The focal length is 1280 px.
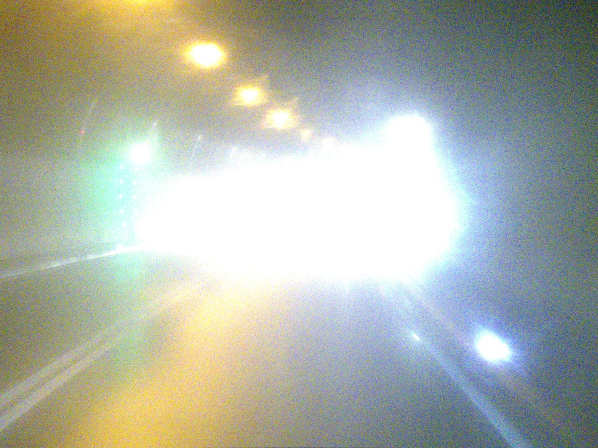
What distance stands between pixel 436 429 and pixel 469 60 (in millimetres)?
16308

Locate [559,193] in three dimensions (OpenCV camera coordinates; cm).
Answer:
(336, -38, 1654)

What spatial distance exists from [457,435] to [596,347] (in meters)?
4.14

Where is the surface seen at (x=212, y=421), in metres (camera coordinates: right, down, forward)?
(-0.60, 1.37, 8.95)

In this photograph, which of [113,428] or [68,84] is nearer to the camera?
[113,428]

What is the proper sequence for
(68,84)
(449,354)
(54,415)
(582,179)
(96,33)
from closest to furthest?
1. (54,415)
2. (449,354)
3. (582,179)
4. (96,33)
5. (68,84)

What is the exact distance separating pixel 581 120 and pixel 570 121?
2.41 ft

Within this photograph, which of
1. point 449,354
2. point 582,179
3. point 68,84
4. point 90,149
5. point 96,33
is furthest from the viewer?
point 90,149

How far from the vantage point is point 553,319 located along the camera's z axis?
14.9 m

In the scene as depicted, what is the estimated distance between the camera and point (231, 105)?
4871 cm

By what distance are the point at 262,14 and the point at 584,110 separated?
10637 mm

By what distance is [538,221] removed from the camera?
707 inches

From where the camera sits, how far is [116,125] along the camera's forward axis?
40105mm

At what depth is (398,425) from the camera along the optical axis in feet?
28.6

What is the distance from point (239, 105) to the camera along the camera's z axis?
48.7 meters

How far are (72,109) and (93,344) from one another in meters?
21.9

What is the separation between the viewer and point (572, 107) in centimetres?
1552

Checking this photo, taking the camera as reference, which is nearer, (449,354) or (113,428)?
(113,428)

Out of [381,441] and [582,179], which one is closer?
[381,441]

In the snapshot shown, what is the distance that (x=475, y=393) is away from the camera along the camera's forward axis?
1012cm

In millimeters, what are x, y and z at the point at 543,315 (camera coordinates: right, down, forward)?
(2941, 1090, 15417)

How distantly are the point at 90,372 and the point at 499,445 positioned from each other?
431 centimetres

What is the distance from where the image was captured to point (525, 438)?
27.2 feet
